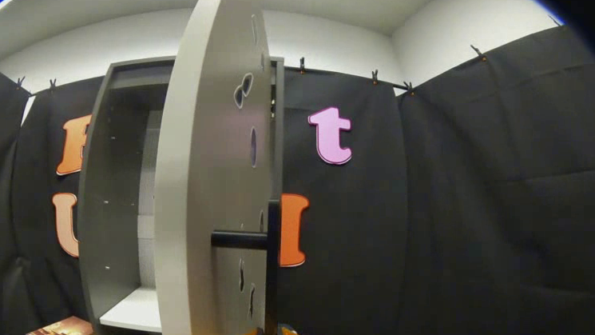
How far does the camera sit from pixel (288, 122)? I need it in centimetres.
Around 98.1 cm.
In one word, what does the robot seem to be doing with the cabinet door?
Opening
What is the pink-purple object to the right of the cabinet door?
It is a decorative letter t on the black cloth.
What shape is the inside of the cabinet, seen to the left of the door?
Tall, narrow and box-like
